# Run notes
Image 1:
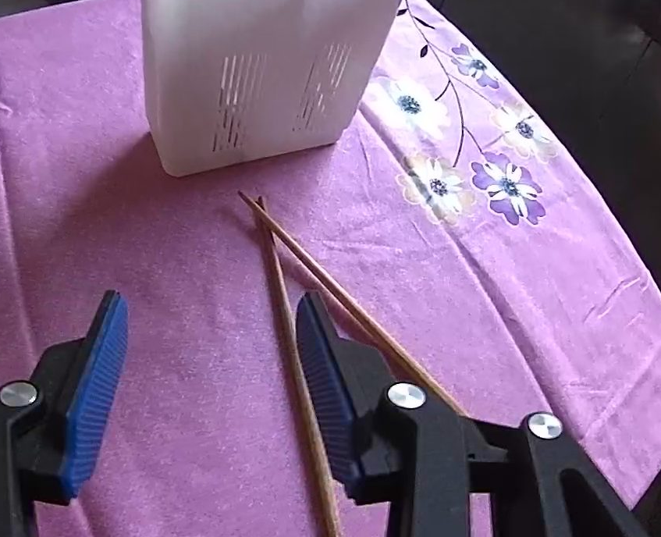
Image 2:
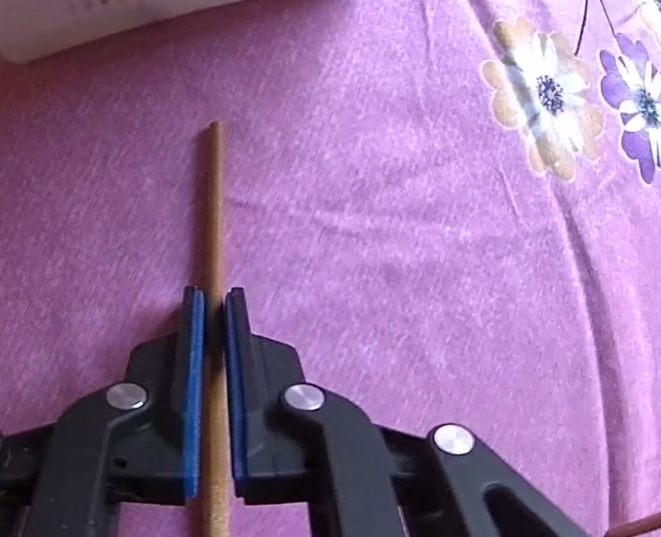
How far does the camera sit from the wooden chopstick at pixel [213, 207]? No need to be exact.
Around 13 cm.
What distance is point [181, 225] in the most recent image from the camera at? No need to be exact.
Around 13 cm.
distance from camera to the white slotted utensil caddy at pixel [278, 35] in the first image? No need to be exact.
Around 22 cm.
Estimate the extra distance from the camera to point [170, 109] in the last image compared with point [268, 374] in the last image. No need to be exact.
Around 4 cm.
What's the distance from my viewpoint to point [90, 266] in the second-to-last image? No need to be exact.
Around 24 cm.
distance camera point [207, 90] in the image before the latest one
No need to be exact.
Around 23 cm.
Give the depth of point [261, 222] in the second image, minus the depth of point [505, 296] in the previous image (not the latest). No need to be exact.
-18 cm.
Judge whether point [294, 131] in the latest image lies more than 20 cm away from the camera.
No.
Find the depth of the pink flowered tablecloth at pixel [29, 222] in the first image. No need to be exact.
Around 24 cm.
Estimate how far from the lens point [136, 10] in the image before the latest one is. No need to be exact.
Around 36 cm.
